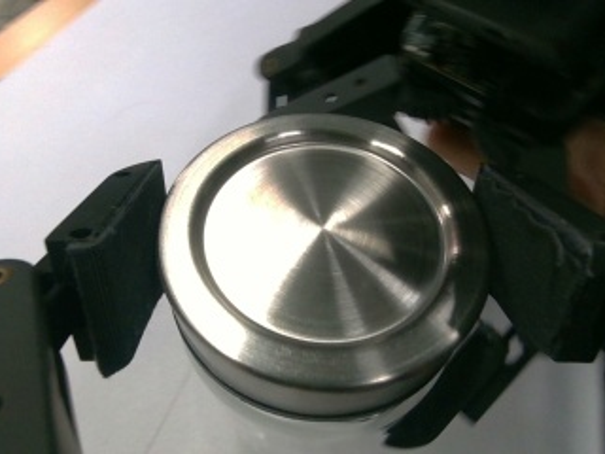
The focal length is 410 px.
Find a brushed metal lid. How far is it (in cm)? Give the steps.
Pixel: (324, 250)
Opposite edges: (161, 266), (486, 266)
Apparent size = 486 - 161 = 325 px
Actual size ≈ 6.5 cm
Distance from the camera = focal length * actual size / apparent size = 410 * 6.5 / 325 = 8.2 cm
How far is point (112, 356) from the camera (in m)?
0.080
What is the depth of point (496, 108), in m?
0.108
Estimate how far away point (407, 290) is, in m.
0.079
